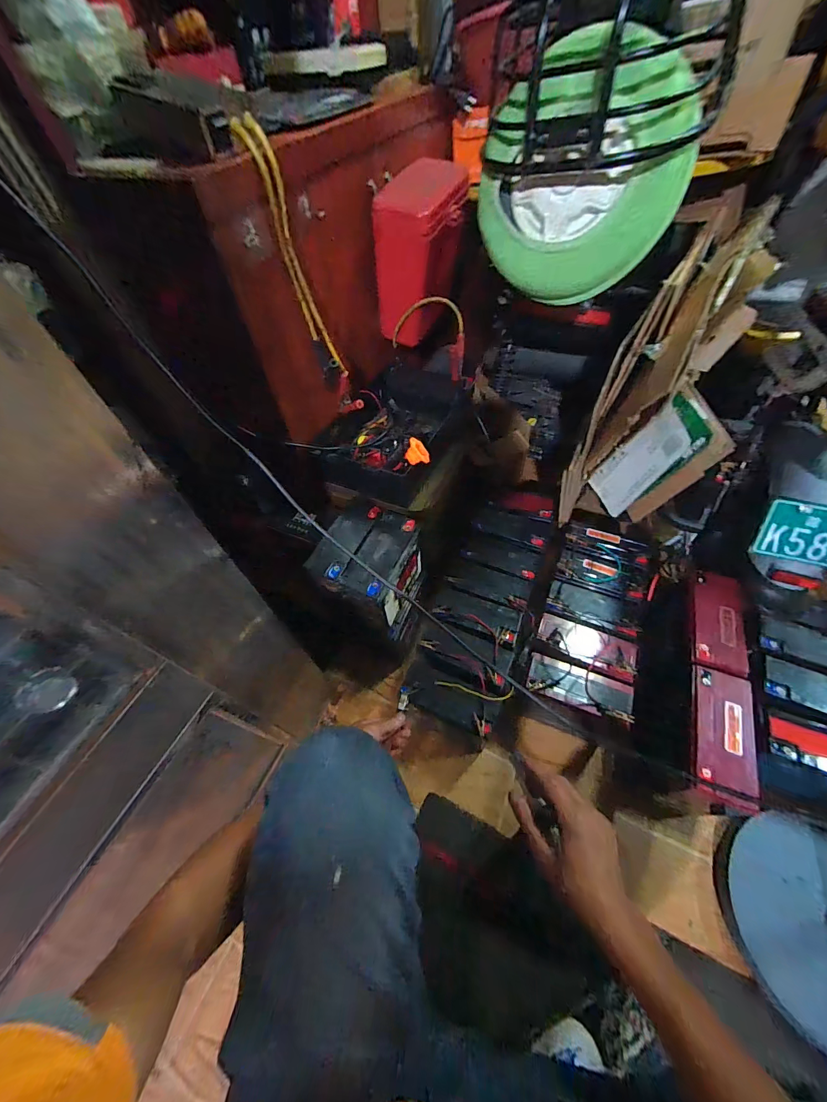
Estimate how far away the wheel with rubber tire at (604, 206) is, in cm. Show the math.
Opposite edges: (588, 25), (586, 301)
Physical size ≈ 37.2 cm
Apparent size = √((588 - 586)² + (301 - 25)²) = 276 px
Focal length ≈ 380 px
Depth = focal length × physical size / apparent size = 380 × 37.2 / 276 = 51.2 cm
